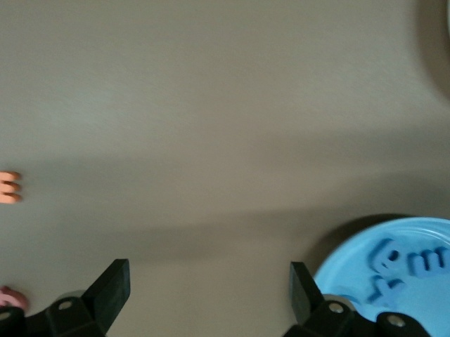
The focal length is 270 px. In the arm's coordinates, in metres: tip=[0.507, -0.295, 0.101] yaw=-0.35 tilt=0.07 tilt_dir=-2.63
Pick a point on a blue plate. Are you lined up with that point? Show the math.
Blue plate: pixel (392, 267)
Spot straight below the gripper: (221, 218)
Offset right in the picture ≈ 0.165 m
Offset up in the picture ≈ -0.045 m
Picture right, in the arm's axes = (cos(yaw), sin(yaw)) = (cos(-0.35), sin(-0.35)) = (0.939, -0.343)
Picture up, in the arm's axes = (-sin(yaw), cos(yaw)) = (0.343, 0.939)
Move = offset right · picture right + offset up · picture up = 0.165 · (0.939, -0.343) + (-0.045) · (0.343, 0.939) = (0.139, -0.099) m
Goal = tip + move = (0.507, -0.295) + (0.139, -0.099) = (0.646, -0.394) m
Distance to move = √(0.139² + (-0.099)²) = 0.171 m
Lined up (within 0.02 m)? 0.171 ≥ 0.02, so no
